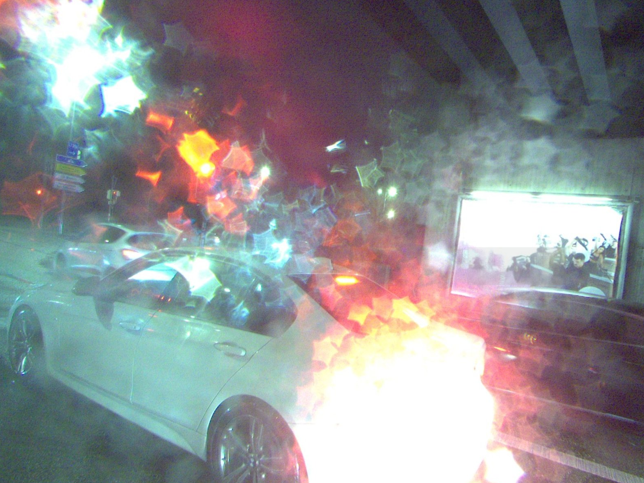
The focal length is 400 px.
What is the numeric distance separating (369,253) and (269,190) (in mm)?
62851

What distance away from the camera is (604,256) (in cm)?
893

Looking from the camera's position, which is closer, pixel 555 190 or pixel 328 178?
pixel 555 190

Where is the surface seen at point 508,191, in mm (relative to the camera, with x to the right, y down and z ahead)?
(4574, -1171, 9704)

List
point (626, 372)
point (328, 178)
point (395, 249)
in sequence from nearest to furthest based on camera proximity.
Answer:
1. point (626, 372)
2. point (395, 249)
3. point (328, 178)

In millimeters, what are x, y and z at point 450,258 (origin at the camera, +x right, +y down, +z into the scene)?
(3519, 461, 10830)

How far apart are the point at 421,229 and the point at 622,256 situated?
7.97 m

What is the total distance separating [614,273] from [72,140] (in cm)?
2810

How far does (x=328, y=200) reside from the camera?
1174 inches

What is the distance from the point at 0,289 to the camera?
307 inches

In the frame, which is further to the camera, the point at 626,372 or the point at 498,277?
the point at 498,277

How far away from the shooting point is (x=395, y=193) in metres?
35.6

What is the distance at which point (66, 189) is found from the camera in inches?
992

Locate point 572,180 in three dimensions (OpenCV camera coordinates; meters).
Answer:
(6.02, -1.40, 9.46)

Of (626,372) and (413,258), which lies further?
(413,258)

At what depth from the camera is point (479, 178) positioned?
1061 cm

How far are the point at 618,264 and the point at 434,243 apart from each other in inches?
168

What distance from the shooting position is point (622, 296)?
8.68 meters

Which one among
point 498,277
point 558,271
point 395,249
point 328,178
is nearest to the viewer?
point 558,271

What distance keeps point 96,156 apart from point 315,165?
14077 millimetres

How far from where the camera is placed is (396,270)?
1384 centimetres

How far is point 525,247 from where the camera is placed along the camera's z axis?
9.83 meters

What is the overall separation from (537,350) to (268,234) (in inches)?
2660
